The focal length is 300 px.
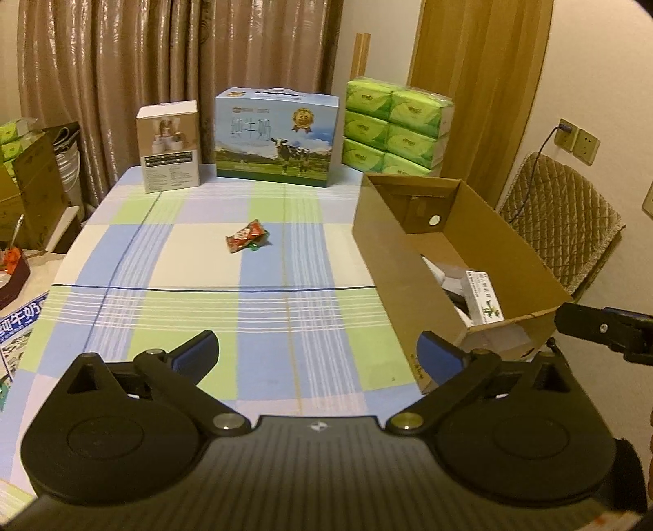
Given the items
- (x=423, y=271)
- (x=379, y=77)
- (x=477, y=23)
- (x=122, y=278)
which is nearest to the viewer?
(x=423, y=271)

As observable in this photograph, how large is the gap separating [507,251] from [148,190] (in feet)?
2.40

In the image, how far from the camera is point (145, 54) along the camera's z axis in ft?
3.39

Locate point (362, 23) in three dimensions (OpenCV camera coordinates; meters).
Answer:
(0.166, -0.905, 0.902)

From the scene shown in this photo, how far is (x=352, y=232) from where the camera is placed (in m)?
0.58

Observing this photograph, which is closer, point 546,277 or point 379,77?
point 546,277

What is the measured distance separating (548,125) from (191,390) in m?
1.13

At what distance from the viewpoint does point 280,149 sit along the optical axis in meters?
0.65

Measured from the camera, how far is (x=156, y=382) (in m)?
0.07

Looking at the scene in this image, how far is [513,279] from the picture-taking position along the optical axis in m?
0.42

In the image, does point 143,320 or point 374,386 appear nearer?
point 374,386

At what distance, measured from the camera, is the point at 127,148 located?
4.349ft

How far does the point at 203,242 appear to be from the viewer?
1.668 feet

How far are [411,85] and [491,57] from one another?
301mm

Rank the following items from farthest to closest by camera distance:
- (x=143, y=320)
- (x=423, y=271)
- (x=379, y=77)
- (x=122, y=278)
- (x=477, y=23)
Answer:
(x=379, y=77) > (x=477, y=23) > (x=122, y=278) > (x=143, y=320) > (x=423, y=271)

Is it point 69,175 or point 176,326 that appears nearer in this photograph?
point 176,326

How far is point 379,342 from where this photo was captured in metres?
0.40

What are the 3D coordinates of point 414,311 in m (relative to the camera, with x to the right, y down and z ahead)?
(0.115, 0.060, 0.351)

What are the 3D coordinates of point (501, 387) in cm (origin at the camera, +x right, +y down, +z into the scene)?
(5.8, 4.0, 7.8)

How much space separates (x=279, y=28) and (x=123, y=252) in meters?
1.30

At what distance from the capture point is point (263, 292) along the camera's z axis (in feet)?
1.45

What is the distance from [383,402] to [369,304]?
0.519ft

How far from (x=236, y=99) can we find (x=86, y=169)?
1.29 m
